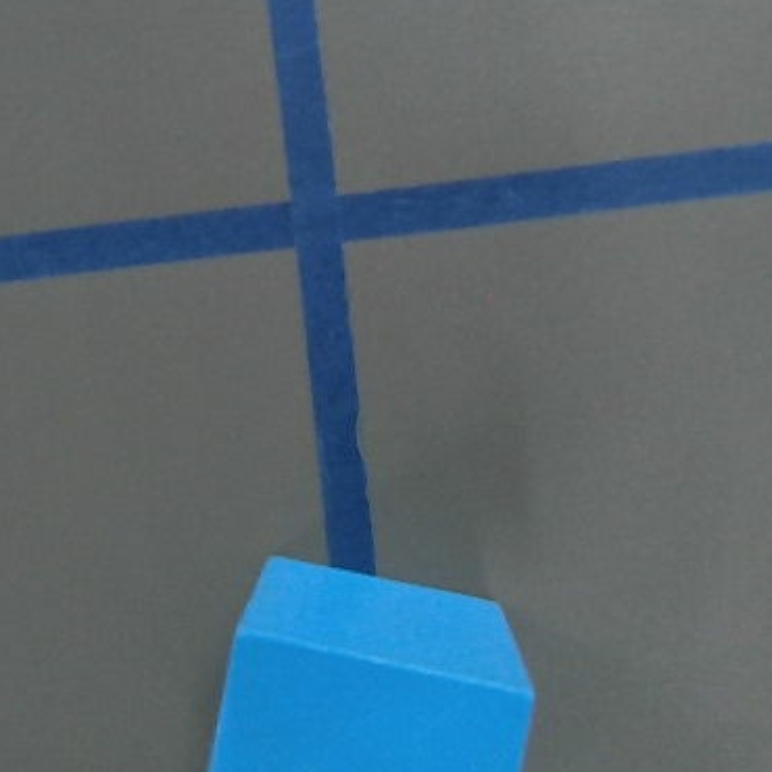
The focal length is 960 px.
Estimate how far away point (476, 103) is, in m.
0.203
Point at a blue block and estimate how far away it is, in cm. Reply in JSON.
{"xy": [370, 685], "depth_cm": 15.5}
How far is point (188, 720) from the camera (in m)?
0.207
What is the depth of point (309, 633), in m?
0.162
